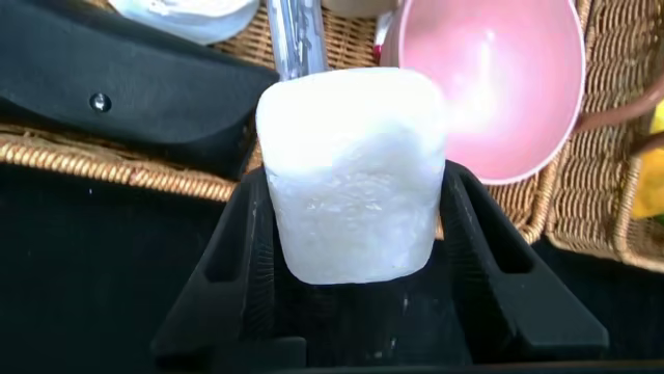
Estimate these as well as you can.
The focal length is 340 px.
Let me know whether the pink bowl at column 498, row 84 is farther from the camera than 200mm.
=> yes
Farther one, the surface at column 378, row 266 or the white bar at column 353, row 178?
=> The surface at column 378, row 266 is deeper.
Along the viewing direction, how far away is the surface at column 119, row 311, in millimeters?
=> About 218mm from the camera.
From the camera's point of view, is the surface at column 472, row 187 or the surface at column 435, row 292 farther away?
=> The surface at column 435, row 292, it's more distant.
distance from the pink bowl at column 498, row 84 to the white bar at column 353, row 178, in millimeters?
=> Around 218mm.
Need depth of the surface at column 328, row 272 from the camera. (Unit: millimeters)
=> Depth: 124mm.
Measure how far the surface at column 519, row 151 and the surface at column 328, row 272 are from each other. (Unit: millimeters)
=> About 188mm apart.
